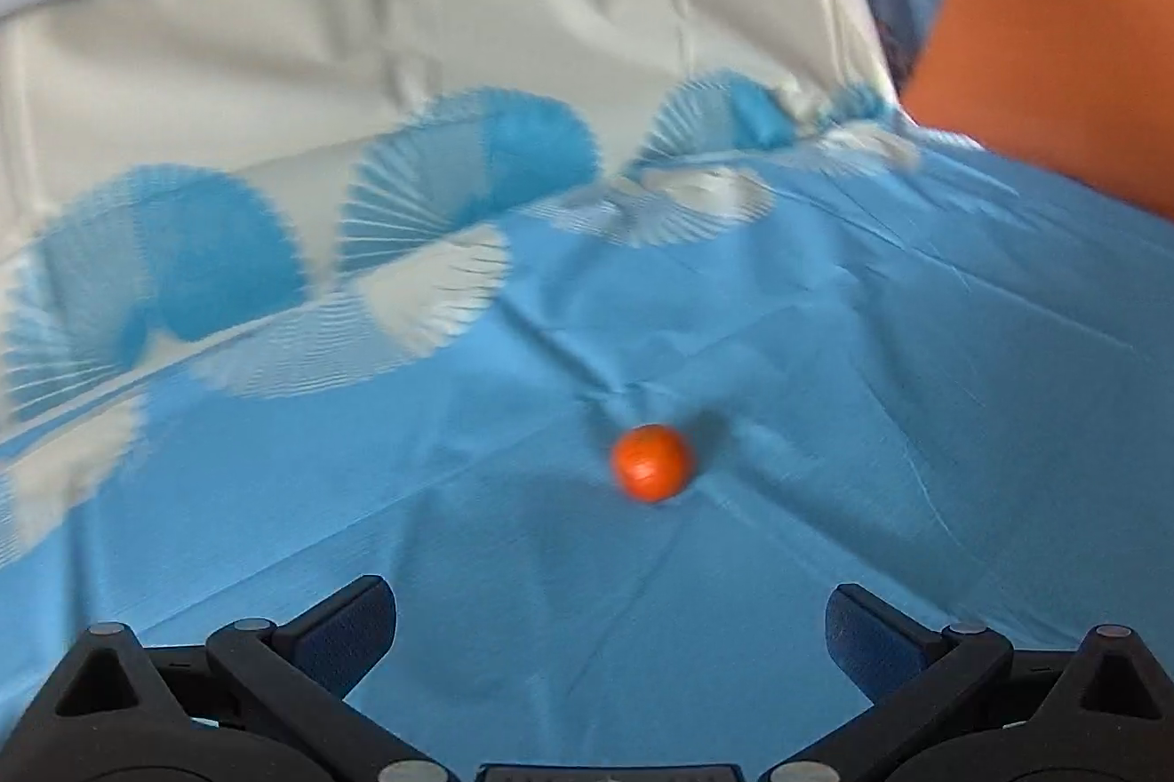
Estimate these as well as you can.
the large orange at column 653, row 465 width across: 1.4 in
